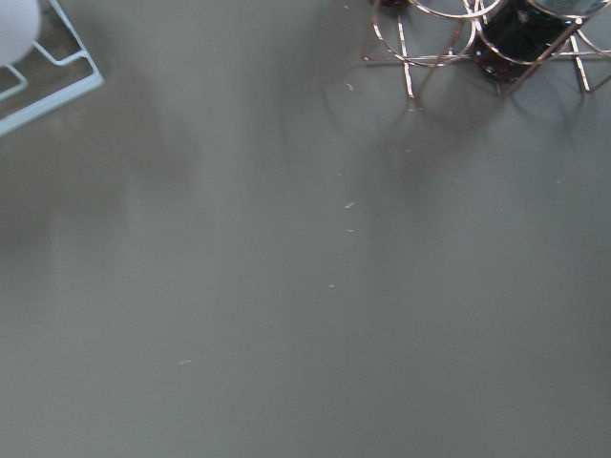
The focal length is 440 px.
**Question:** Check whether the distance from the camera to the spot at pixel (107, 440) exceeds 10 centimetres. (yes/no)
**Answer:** yes

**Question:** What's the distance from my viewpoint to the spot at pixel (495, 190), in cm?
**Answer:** Depth: 40.6 centimetres.

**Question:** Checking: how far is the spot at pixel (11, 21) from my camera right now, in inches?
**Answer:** Its depth is about 11.9 inches.

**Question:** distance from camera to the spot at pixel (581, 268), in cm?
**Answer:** Roughly 39.6 centimetres.

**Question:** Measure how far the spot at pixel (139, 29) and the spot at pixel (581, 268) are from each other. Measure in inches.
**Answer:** My estimate is 18.2 inches.

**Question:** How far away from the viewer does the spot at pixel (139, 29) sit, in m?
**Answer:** The depth is 0.418 metres.

